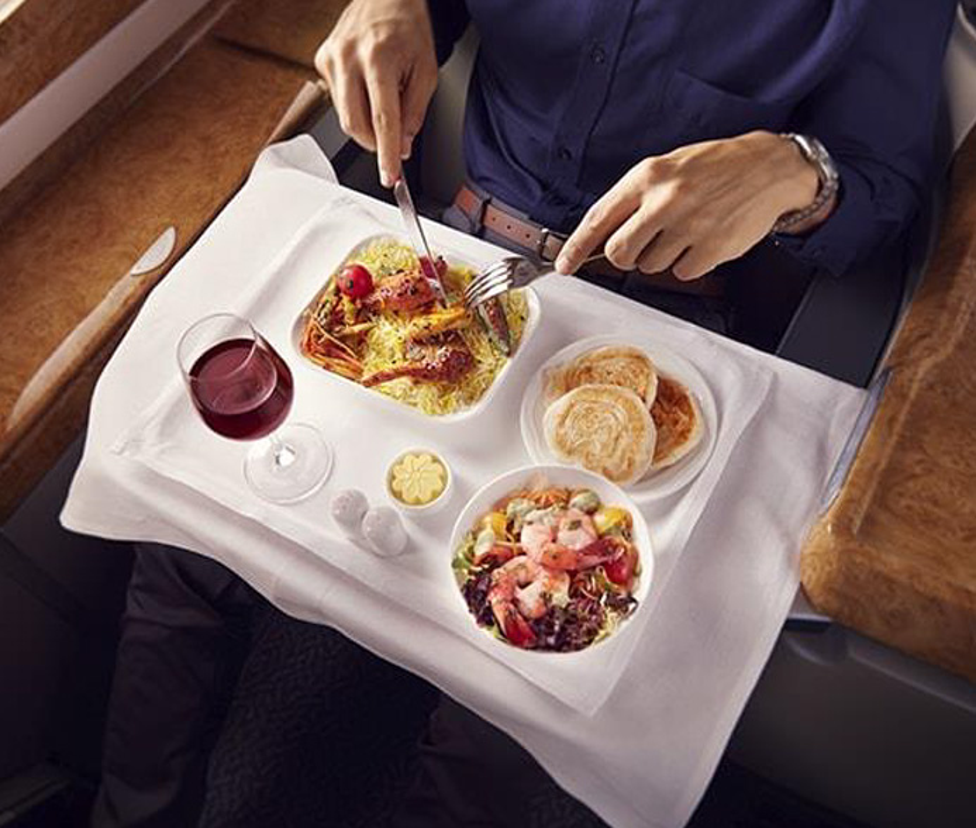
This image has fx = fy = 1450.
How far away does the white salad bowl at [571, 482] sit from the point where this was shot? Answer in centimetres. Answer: The depth is 103.8 centimetres.
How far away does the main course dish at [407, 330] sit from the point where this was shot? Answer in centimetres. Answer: The depth is 112.4 centimetres.
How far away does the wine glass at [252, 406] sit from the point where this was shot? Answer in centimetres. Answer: The depth is 103.2 centimetres.
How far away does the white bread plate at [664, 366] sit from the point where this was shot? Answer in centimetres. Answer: The depth is 110.3 centimetres.
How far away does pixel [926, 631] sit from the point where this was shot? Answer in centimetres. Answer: The depth is 99.7 centimetres.
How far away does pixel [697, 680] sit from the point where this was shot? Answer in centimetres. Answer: The depth is 99.1 centimetres.
